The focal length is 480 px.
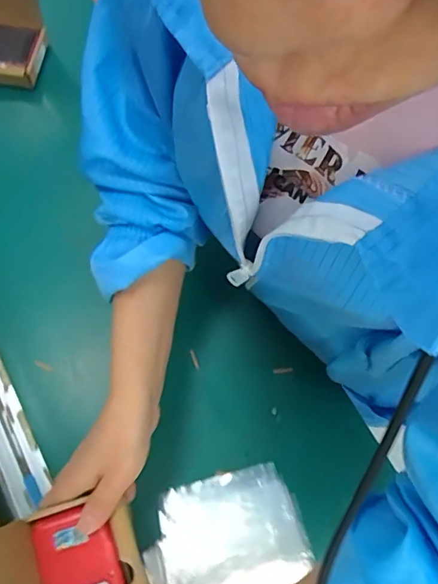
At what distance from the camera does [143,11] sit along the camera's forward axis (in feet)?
0.809

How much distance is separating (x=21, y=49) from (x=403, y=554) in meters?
0.671

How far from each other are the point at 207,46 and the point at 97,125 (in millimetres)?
162

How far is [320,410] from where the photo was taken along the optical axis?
0.501 meters

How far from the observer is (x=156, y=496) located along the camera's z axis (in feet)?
1.475

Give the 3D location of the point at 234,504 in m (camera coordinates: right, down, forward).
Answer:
(0.015, 0.203, 0.455)

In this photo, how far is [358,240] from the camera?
19.5cm

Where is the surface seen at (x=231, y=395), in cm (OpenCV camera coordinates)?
(1.2, 10.8, 49.7)

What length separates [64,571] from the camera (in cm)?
36.7

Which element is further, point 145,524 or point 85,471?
point 145,524

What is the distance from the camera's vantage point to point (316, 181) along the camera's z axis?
0.811 ft

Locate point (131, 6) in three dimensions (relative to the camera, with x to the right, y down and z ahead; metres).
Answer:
(-0.047, -0.154, 0.255)

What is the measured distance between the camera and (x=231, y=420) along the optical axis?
1.605 ft

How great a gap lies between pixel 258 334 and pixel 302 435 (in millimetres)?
111

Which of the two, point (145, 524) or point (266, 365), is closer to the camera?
point (145, 524)

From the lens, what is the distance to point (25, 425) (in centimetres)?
47.6

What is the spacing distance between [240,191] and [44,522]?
1.021ft

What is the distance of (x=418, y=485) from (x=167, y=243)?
23.1 centimetres

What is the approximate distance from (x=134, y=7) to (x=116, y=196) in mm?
146

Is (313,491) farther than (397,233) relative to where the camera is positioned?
Yes

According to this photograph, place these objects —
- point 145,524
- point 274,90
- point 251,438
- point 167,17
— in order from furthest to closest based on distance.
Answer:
1. point 251,438
2. point 145,524
3. point 167,17
4. point 274,90

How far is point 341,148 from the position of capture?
229 millimetres

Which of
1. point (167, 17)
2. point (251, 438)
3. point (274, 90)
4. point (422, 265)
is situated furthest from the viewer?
point (251, 438)
